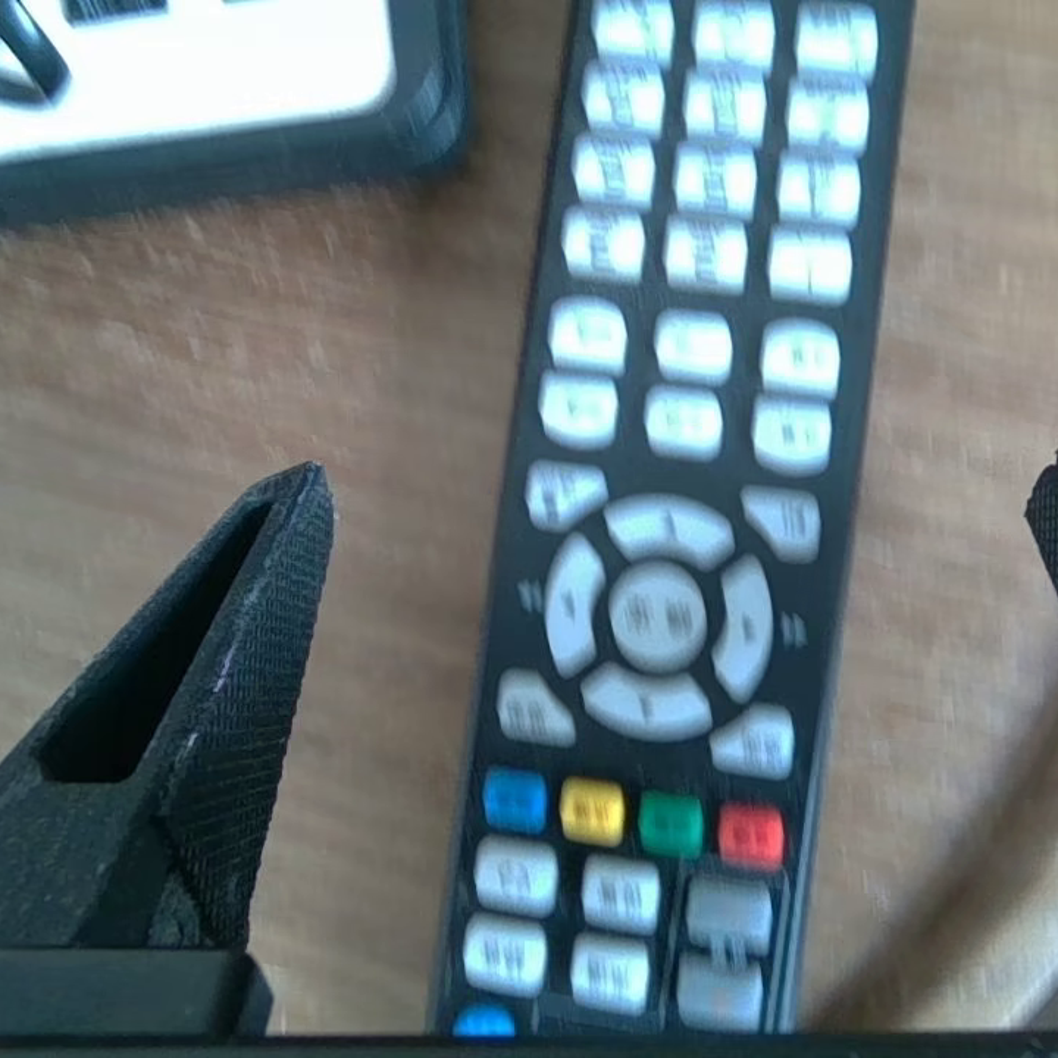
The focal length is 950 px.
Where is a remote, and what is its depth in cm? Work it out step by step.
Pixel: (697, 354)
Edge pixels: (505, 496), (849, 537)
Size in the image = √((849 - 505)² + (537 - 496)²) = 346 px
Actual size ≈ 5.2 cm
Distance from the camera = focal length · actual size / size in the image = 950 · 5.2 / 346 = 14.3 cm
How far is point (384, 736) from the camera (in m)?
0.17
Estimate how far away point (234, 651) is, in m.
0.09
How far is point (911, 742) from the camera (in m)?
0.15
